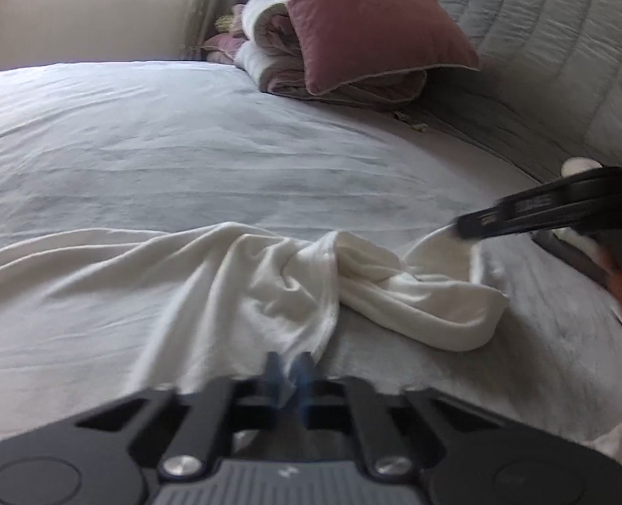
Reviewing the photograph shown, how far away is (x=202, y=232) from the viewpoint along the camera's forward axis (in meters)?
0.220

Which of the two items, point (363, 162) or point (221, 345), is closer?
point (221, 345)

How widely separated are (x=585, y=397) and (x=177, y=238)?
1.001 feet

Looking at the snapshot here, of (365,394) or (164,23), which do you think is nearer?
(365,394)

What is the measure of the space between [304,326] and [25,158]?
34.7 centimetres

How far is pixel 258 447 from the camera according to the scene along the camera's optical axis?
0.412ft

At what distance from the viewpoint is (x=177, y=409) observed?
0.080 metres

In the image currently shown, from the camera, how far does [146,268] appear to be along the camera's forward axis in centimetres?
19.6

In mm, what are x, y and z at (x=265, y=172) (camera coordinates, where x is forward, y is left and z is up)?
(374, 47, 85)

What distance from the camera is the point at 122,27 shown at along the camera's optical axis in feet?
5.494

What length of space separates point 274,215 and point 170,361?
17.4 centimetres

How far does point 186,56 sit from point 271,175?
1978 mm

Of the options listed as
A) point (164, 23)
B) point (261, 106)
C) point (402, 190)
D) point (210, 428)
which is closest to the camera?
point (210, 428)

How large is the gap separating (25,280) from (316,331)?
0.558 feet

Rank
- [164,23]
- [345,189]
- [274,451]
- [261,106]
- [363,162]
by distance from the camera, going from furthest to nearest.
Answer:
[164,23] → [261,106] → [363,162] → [345,189] → [274,451]

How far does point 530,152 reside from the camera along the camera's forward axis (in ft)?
2.374

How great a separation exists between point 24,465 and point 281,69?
93.4 cm

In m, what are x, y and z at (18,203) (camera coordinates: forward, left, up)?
(0.219, 0.234, 0.044)

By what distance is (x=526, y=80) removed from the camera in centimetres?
70.2

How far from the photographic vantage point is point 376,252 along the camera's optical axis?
0.749 ft

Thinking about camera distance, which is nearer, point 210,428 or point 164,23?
point 210,428

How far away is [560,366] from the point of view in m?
0.216

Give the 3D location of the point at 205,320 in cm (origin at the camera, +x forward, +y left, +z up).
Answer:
(17.0, 5.1, -3.3)
